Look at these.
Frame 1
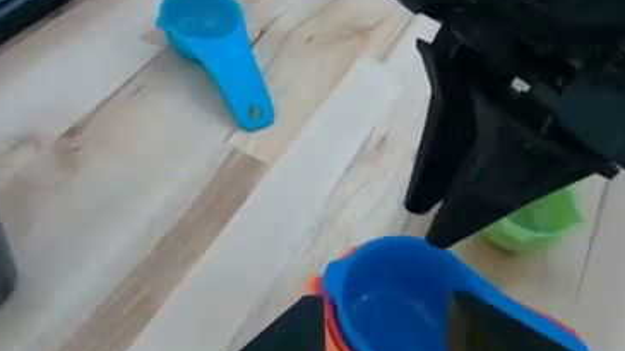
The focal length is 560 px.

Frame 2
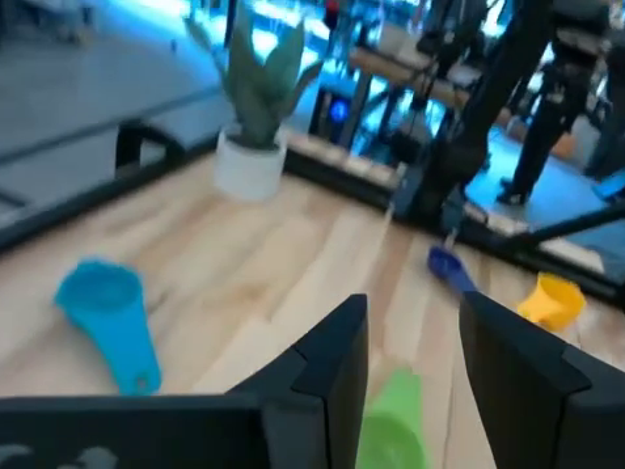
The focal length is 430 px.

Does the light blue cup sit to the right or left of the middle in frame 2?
Left.
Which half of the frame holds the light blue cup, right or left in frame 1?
Left.
